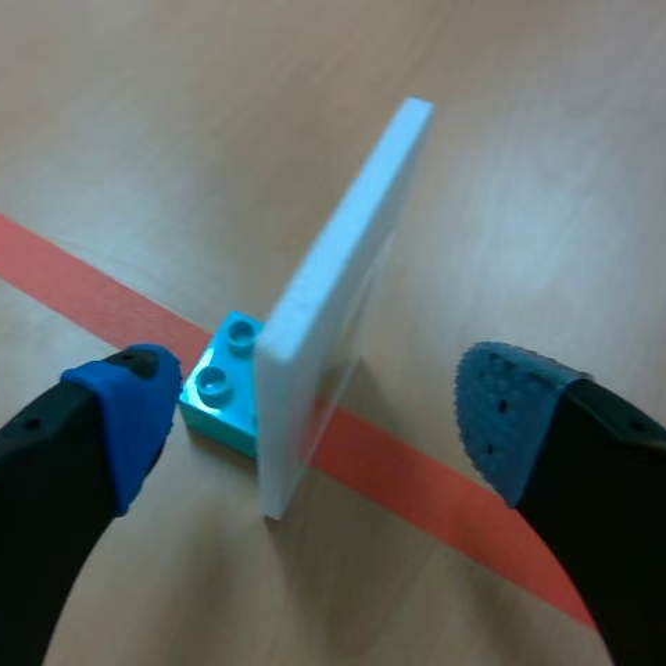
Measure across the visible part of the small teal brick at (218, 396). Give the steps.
True size: about 3.2 cm
Endpoints: (217, 440), (222, 325)
Size in the image = sqrt((222 - 217)^2 + (440 - 325)^2) = 115 px
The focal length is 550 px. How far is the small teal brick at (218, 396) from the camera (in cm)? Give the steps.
Depth = focal length * true size / size in the image = 550 * 3.2 / 115 = 15.3 cm
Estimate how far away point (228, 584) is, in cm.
13.8
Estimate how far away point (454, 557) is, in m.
0.145
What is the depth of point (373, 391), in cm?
16.4
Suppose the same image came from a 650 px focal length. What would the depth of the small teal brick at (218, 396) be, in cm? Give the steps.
Depth = focal length * true size / size in the image = 650 * 3.2 / 115 = 18.1 cm
